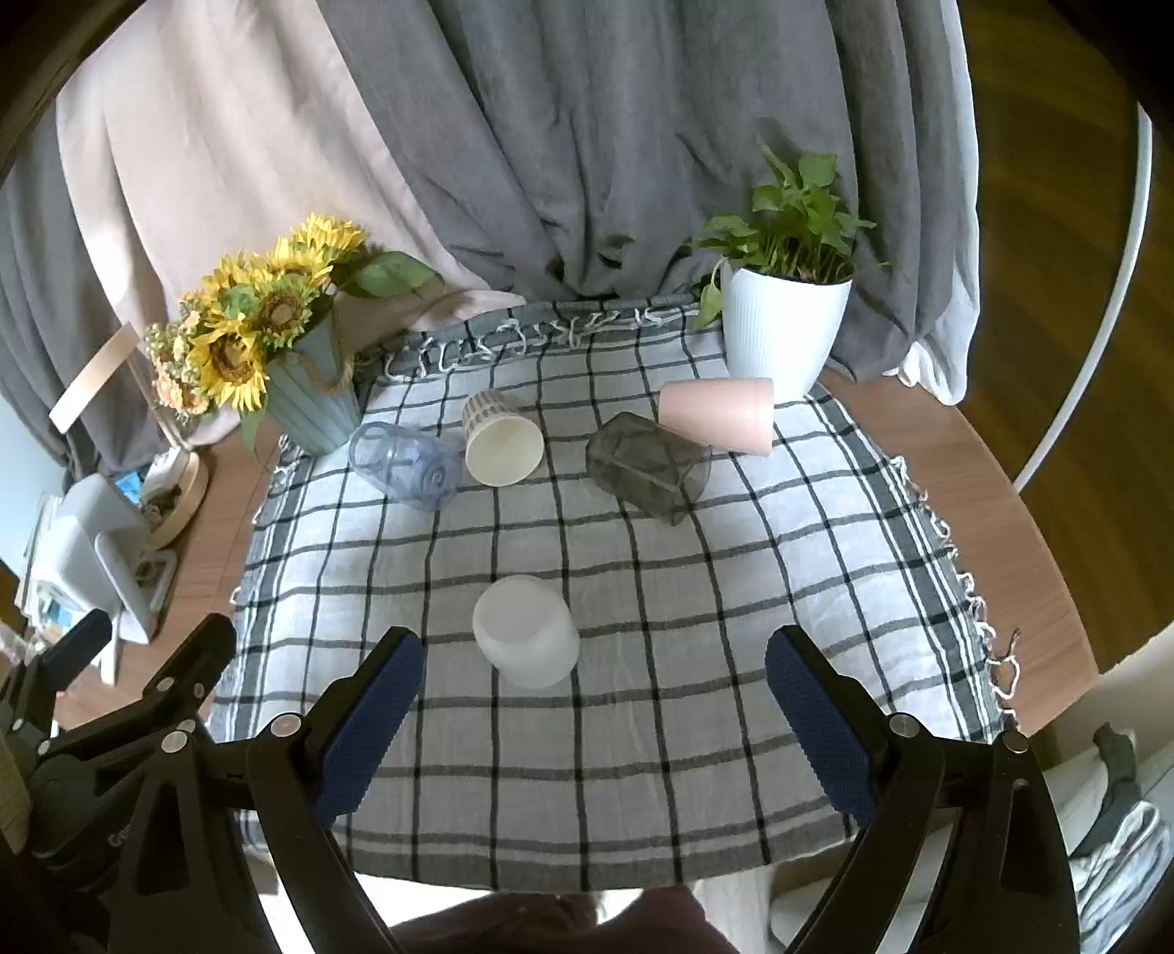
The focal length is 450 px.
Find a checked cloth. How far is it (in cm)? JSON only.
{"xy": [662, 766], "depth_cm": 26.2}
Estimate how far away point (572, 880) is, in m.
0.22
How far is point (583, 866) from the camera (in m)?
0.22
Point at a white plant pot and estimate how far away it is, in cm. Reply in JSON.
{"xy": [780, 326], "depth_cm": 38.9}
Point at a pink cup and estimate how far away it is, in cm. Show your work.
Position in the image: (719, 412)
Edges: (715, 448), (716, 379)
Size in the image = sqrt((716 - 715)^2 + (448 - 379)^2) = 69 px
Real size ≈ 6.4 cm
Depth = focal length * real size / size in the image = 450 * 6.4 / 69 = 41.7 cm
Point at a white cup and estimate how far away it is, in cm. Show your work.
Position in the image: (523, 627)
Edges: (486, 658), (566, 605)
Size in the image = sqrt((566 - 486)^2 + (658 - 605)^2) = 96 px
Real size ≈ 6.2 cm
Depth = focal length * real size / size in the image = 450 * 6.2 / 96 = 29.1 cm
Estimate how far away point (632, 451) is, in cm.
37.6
